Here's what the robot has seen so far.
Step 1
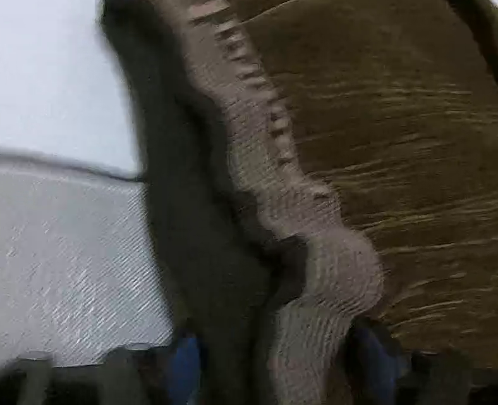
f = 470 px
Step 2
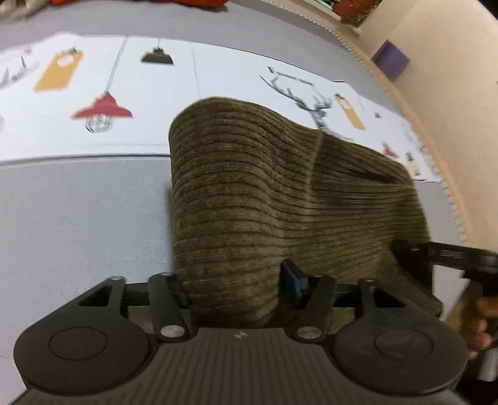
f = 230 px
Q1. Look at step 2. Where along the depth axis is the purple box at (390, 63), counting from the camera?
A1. 39 inches

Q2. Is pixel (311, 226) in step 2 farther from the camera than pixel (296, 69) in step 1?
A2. no

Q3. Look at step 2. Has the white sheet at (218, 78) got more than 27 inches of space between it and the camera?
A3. no

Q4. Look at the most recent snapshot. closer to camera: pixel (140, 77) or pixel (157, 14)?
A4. pixel (140, 77)

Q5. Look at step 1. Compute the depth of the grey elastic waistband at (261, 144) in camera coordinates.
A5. 7 inches

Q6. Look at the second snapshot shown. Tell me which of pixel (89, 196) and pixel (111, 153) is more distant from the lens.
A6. pixel (111, 153)

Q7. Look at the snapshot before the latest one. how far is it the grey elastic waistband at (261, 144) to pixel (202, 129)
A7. 1 inch

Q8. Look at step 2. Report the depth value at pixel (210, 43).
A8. 16 inches

